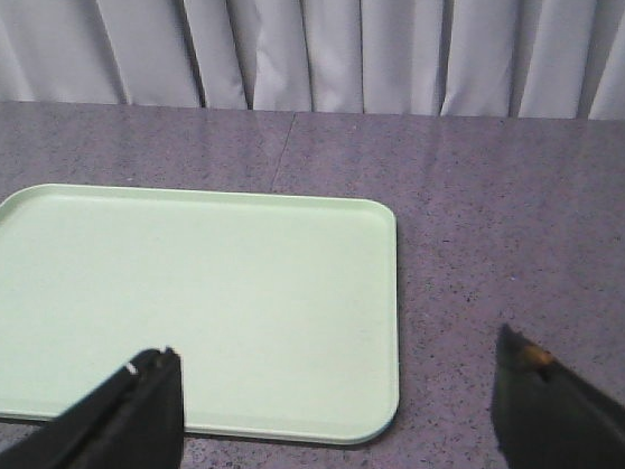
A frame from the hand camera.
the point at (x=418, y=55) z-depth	0.700 metres
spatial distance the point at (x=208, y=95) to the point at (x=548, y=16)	0.436 metres
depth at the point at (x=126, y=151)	0.661 metres
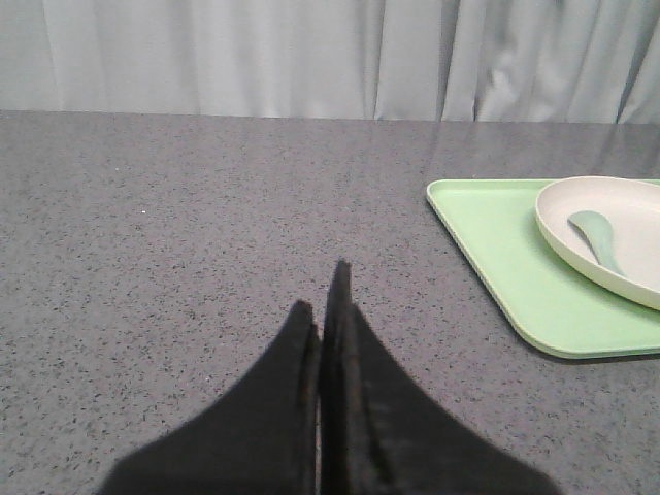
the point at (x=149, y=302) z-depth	0.376 metres
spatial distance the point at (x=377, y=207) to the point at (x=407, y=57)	0.312 metres
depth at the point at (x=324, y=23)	0.699 metres
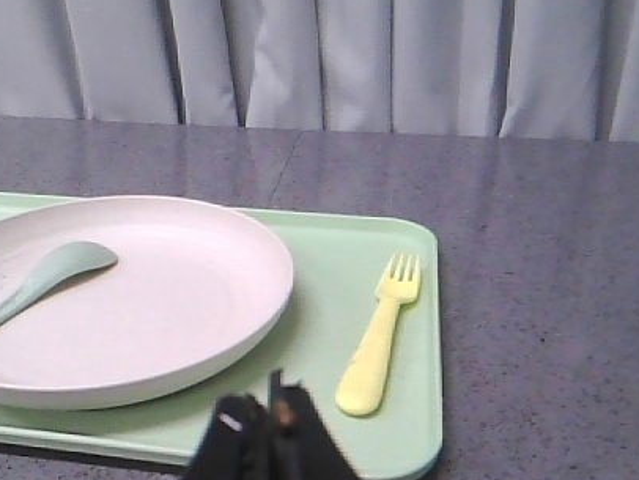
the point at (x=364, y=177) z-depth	0.681 metres
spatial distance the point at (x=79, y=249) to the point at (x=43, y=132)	0.333 metres
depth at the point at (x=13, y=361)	0.410 metres
